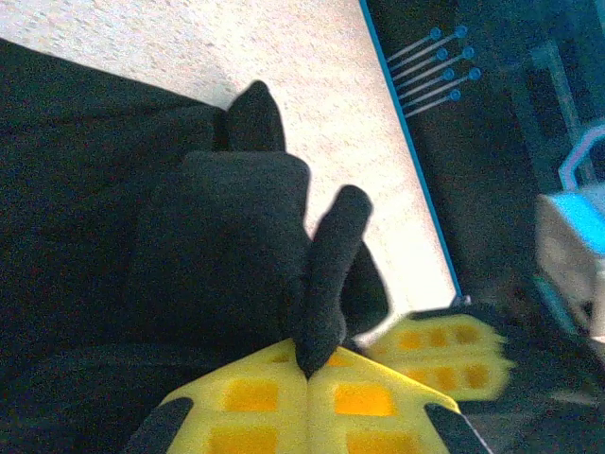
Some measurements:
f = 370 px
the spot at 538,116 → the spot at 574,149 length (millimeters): 74
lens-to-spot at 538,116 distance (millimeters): 576
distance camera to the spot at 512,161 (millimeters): 612
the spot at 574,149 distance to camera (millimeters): 561
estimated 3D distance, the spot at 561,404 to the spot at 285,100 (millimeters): 365
